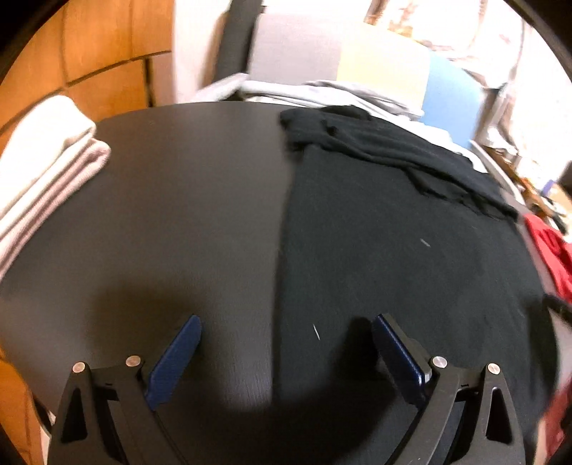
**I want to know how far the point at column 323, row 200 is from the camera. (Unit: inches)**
7.9

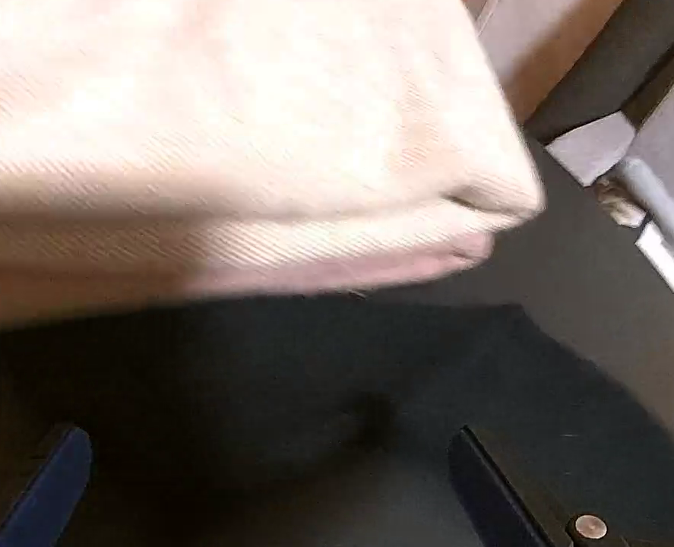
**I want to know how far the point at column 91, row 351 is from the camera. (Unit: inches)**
5.3

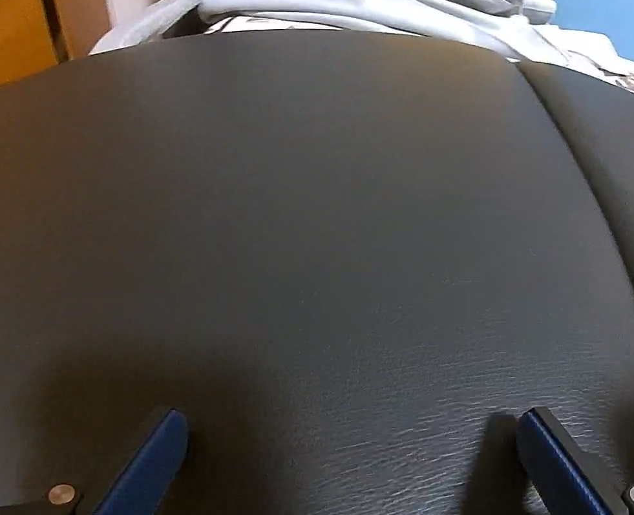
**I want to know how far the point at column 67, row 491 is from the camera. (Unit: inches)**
2.6

